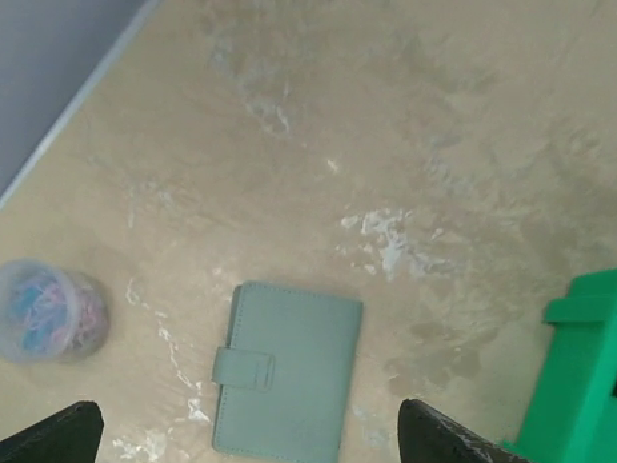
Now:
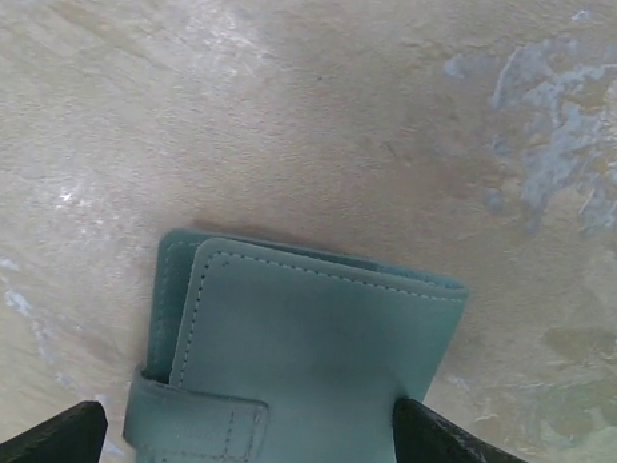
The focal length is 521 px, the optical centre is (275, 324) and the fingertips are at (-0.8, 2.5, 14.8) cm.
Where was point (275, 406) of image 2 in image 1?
[278, 358]
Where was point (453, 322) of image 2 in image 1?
[361, 315]
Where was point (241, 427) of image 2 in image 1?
[262, 369]
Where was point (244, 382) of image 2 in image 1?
[263, 345]
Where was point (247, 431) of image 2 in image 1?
[265, 371]
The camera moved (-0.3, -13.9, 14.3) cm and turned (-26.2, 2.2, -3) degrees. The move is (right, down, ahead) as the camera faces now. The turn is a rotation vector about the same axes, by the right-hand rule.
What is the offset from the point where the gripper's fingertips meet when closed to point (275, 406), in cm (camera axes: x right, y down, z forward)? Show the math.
In image 1: (278, 358)
Lens distortion: small
With the camera's turn undone = (278, 358) rotated by (26.2, -2.2, 3) degrees = (262, 108)
Shift in y = 108 - 406 = -298 px
Pixels from centre = 108 - 324 = -216 px
Depth = (focal length · move down - pixels from centre · move ahead) / shift = (521 · (-13.9) - (-216) · 14.3) / (-298) = (-7241.9 - (-3088.8)) / (-298) = -4153.1 / (-298) = 13.9 cm
Right of the camera = (x - centre x) · depth / focal length = (275 - 275) · 13.9 / 521 = 0.0 cm
Down from the camera = (y - centre y) · depth / focal length = (406 - 324) · 13.9 / 521 = 2.2 cm
Offset = (right, down, depth) - fingertips = (0.0, 2.2, 13.9) - (-0.8, 2.5, 14.8) = (0.8, -0.3, -0.9) cm
Would the fingertips close on that exact spot? yes
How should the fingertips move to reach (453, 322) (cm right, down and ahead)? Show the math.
In image 1: (361, 315)
Lens distortion: small
With the camera's turn undone = (361, 315) rotated by (26.2, -2.2, 3) degrees = (357, 62)
Shift in y = 62 - 322 = -260 px
Pixels from centre = 62 - 324 = -262 px
Depth = (focal length · move down - pixels from centre · move ahead) / shift = (521 · (-13.9) - (-262) · 14.3) / (-260) = (-7241.9 - (-3746.6)) / (-260) = -3495.3 / (-260) = 13.4 cm
Right of the camera = (x - centre x) · depth / focal length = (453 - 275) · 13.4 / 521 = 4.6 cm
Down from the camera = (y - centre y) · depth / focal length = (322 - 324) · 13.4 / 521 = -0.1 cm
Offset = (right, down, depth) - fingertips = (4.6, -0.1, 13.4) - (-0.8, 2.5, 14.8) = (5.4, -2.6, -1.4) cm
Would the fingertips close on that exact spot? no
